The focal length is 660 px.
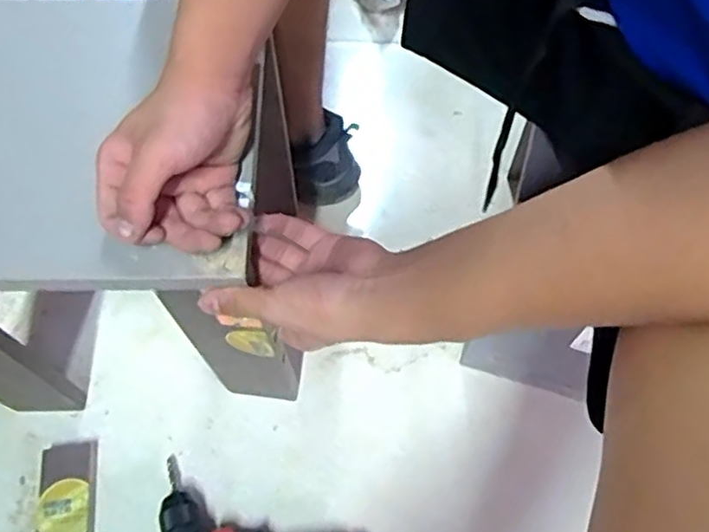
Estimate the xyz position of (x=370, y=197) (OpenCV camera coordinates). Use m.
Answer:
(0.021, -0.085, 0.832)

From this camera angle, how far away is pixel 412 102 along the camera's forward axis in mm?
903

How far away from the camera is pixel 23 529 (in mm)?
667

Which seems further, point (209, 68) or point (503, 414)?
point (503, 414)

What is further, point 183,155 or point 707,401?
point 183,155

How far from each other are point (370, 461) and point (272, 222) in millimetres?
334

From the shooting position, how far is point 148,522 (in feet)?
2.183

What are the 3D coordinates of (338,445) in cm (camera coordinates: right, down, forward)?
(-1.6, 18.9, 69.8)

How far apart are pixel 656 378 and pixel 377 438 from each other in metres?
0.447

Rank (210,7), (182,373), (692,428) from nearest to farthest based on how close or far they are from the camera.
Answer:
(692,428), (210,7), (182,373)

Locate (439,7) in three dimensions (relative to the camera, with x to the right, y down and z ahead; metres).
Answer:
(0.061, -0.185, 0.476)

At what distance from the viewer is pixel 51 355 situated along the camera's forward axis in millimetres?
739

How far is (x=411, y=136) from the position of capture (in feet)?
2.872

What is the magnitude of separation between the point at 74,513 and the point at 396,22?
2.465ft

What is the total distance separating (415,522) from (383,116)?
510 mm

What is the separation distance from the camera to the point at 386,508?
67.0 centimetres

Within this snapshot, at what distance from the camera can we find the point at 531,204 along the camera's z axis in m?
0.353

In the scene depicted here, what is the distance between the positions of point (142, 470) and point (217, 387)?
0.112 m

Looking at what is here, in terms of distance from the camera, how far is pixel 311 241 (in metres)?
0.472

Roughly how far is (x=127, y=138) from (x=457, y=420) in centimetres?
45.7

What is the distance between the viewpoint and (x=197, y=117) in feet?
1.294

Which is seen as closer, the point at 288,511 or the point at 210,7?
the point at 210,7

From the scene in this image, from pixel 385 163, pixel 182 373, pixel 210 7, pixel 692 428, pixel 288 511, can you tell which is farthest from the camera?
pixel 385 163
